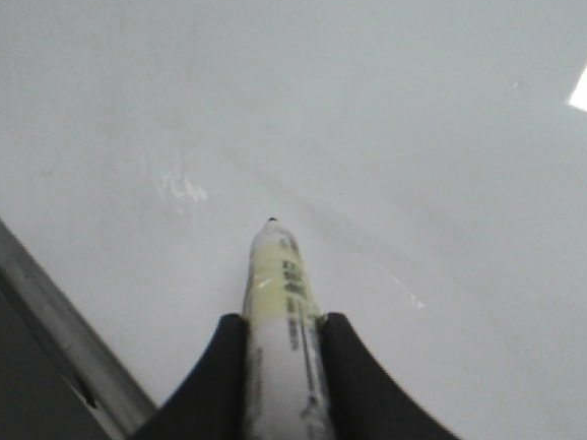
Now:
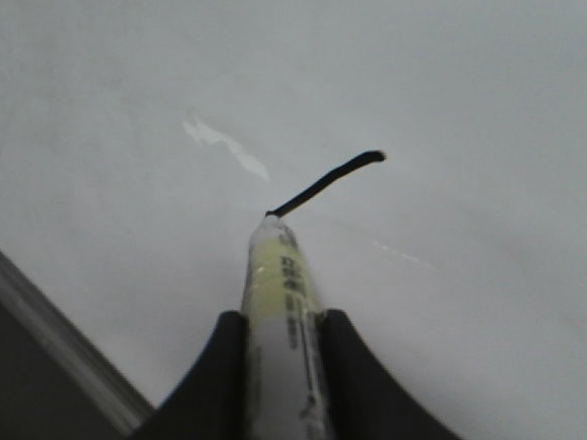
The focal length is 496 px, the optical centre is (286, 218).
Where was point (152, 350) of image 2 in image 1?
[163, 356]
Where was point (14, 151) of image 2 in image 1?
[64, 177]
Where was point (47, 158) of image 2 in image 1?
[93, 185]
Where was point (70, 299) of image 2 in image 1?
[94, 306]
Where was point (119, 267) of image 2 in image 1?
[143, 283]
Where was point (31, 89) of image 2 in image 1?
[89, 129]
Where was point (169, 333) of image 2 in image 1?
[180, 343]
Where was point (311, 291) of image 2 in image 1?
hidden
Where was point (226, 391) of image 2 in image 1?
on the gripper
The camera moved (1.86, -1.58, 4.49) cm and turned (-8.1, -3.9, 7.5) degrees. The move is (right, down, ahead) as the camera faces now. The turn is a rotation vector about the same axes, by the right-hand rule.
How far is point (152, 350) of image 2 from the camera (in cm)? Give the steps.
Match in image 1: (163, 356)
Lens distortion: small
Corrected for the turn = (163, 356) rotated by (8.1, 3.9, -7.5) degrees = (215, 294)
Shift in x = 215 - 152 = 63 px
Pixels from centre = 215 - 286 = -71 px
Depth = (focal length * move right - pixels from centre * move ahead) / shift = (496 * 1.86 - (-71) * 4.49) / 63 = (922.56 - (-318.79)) / 63 = 1241.35 / 63 = 19.7 cm
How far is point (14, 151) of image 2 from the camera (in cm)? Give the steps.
Match in image 1: (64, 177)
Lens distortion: small
Corrected for the turn = (64, 177) rotated by (8.1, 3.9, -7.5) degrees = (92, 135)
Shift in x = 92 - 14 = 78 px
Pixels from centre = 92 - 286 = -194 px
Depth = (focal length * move right - pixels from centre * move ahead) / shift = (496 * 1.86 - (-194) * 4.49) / 78 = (922.56 - (-871.06)) / 78 = 1793.62 / 78 = 23.0 cm
